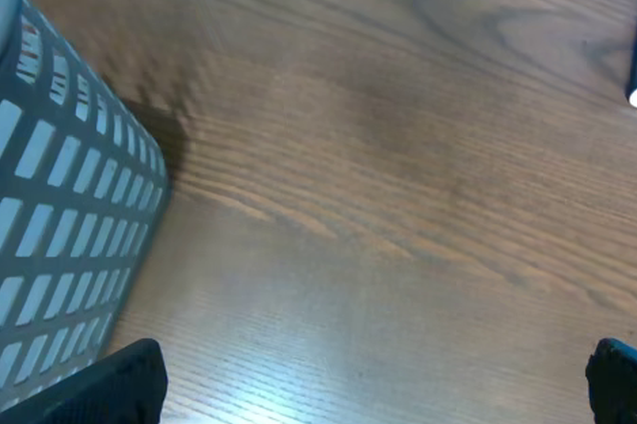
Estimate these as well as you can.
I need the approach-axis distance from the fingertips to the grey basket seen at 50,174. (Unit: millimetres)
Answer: 121 mm
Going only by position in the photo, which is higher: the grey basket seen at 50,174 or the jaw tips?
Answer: The grey basket seen at 50,174
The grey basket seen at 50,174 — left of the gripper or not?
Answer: Yes
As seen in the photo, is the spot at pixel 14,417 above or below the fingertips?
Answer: Below
